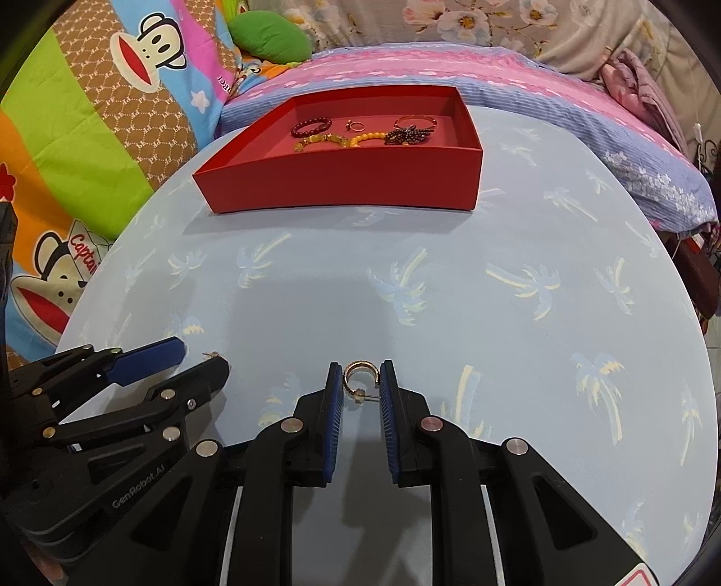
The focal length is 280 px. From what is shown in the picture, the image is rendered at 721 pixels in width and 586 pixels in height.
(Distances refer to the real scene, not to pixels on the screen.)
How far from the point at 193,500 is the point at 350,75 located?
0.656 metres

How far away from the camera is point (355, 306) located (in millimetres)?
159

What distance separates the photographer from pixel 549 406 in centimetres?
10.8

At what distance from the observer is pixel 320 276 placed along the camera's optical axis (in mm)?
175

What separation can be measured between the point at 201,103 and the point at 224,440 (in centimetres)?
60.4

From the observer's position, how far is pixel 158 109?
0.990 ft

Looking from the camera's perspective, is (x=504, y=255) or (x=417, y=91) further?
(x=417, y=91)

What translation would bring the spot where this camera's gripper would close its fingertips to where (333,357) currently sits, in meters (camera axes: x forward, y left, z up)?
(0.013, 0.016, 0.008)

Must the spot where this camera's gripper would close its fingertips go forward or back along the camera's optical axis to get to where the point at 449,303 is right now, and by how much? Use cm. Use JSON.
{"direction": "forward", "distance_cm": 2.2}

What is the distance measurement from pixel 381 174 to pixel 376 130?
0.177m

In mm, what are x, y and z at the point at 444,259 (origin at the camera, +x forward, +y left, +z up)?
(168, -52, 27)

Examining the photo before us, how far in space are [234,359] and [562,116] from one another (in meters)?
0.598

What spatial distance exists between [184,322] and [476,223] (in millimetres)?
221

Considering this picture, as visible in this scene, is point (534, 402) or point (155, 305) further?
point (155, 305)

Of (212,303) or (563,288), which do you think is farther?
(212,303)

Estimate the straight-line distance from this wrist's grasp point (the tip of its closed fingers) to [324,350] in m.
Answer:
0.029

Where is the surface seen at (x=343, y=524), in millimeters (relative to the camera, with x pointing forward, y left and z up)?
(94, 8, -97)

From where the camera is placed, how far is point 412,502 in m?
0.097

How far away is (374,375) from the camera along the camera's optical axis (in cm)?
13.2

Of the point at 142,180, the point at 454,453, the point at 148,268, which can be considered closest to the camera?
the point at 454,453

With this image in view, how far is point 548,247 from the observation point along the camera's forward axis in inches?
6.41

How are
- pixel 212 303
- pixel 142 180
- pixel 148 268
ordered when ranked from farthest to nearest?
pixel 142 180 → pixel 148 268 → pixel 212 303

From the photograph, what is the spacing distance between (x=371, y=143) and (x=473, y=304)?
9.04 inches

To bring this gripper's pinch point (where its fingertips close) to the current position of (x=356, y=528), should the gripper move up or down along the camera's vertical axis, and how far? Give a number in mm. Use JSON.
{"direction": "down", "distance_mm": 61}

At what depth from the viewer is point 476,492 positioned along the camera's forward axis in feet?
0.164

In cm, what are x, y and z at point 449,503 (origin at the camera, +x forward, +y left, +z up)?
(4.8, -1.9, -4.4)

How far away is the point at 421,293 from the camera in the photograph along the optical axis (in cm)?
15.7
